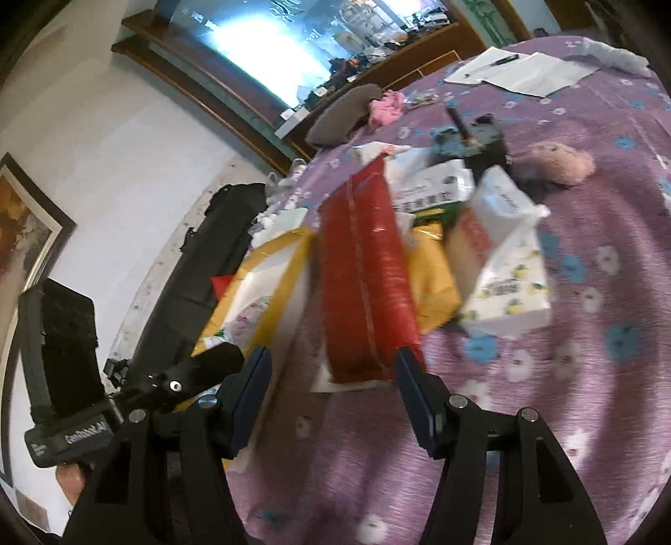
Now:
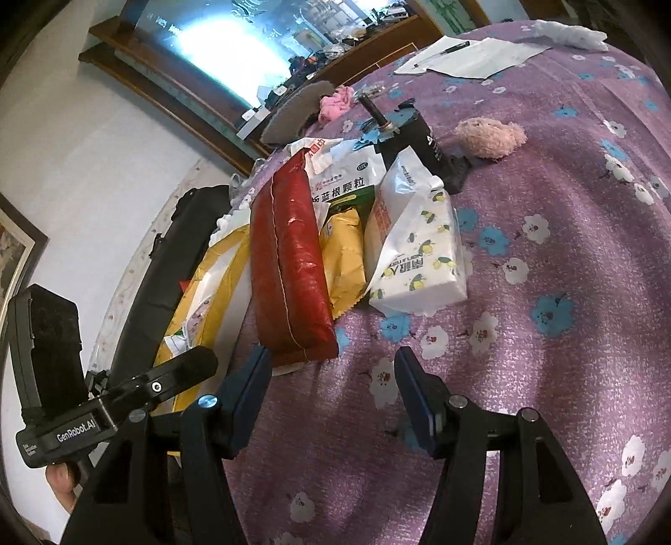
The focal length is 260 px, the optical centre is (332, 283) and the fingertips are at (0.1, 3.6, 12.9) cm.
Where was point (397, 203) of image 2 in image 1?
[501, 225]
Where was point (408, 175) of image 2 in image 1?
[507, 198]
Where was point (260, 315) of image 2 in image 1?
[332, 327]
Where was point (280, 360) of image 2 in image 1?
[354, 376]
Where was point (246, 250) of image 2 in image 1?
[303, 254]
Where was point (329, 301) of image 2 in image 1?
[417, 319]
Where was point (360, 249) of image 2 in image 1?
[448, 266]
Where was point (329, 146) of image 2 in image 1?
[396, 153]
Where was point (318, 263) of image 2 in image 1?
[406, 278]
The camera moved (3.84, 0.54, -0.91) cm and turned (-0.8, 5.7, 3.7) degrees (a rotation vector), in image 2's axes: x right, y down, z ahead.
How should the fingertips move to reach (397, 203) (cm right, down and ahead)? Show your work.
In image 1: (501, 225)
Lens distortion: too large to triangulate
Depth by eye ≈ 12.6 cm
Right of the camera ≈ 3.4 cm
Down from the camera ≈ -4.1 cm
From the fingertips = (right, down, depth) - fingertips = (3.4, -4.1, 12.6) - (0.1, 3.6, 12.9) = (3.3, -7.7, -0.3) cm
Between the fingers? no
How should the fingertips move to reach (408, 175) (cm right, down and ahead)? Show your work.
In image 1: (507, 198)
Lens distortion: too large to triangulate
Depth by eye ≈ 12.9 cm
Right of the camera ≈ 4.2 cm
Down from the camera ≈ -5.9 cm
From the fingertips = (right, down, depth) - fingertips = (4.2, -5.9, 12.9) - (0.1, 3.6, 12.9) = (4.1, -9.5, 0.0) cm
Between the fingers? no
